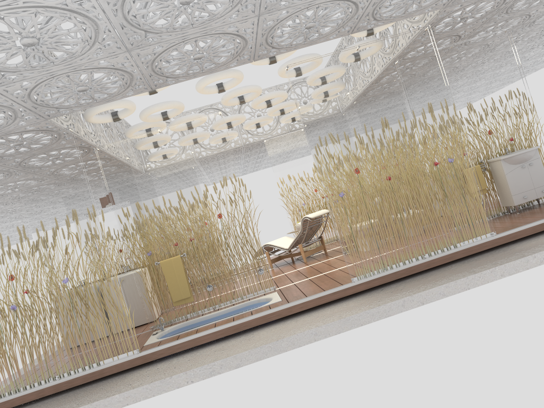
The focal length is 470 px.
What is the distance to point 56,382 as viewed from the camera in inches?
200

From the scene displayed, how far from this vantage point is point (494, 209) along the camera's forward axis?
22.4 ft

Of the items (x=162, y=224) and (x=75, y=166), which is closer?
(x=75, y=166)

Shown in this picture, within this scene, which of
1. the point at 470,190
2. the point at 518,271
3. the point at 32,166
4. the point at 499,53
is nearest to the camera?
the point at 518,271

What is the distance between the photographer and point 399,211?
214 inches

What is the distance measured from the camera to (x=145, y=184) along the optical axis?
6462 millimetres

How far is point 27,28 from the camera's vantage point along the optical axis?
130 inches

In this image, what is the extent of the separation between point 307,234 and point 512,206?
3.45 meters

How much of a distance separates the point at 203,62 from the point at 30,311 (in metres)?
3.26

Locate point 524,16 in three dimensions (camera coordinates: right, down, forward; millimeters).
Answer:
(4004, -2968, 7467)

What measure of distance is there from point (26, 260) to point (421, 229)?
441cm

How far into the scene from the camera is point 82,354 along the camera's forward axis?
16.8ft

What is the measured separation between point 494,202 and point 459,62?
210cm

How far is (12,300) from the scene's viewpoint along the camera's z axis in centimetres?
507

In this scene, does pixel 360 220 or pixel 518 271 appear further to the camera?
pixel 360 220

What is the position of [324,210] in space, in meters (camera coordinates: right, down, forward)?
(0.96, 0.12, 8.55)

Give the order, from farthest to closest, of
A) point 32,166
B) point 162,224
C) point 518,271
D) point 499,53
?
point 499,53 → point 162,224 → point 32,166 → point 518,271

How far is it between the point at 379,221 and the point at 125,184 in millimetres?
3422

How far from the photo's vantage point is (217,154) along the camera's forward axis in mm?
6556

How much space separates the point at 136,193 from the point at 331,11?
3.44m

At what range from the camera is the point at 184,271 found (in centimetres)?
640

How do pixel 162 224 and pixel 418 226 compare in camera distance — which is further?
pixel 162 224

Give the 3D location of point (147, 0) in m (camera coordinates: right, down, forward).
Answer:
(-0.91, -1.48, 3.44)
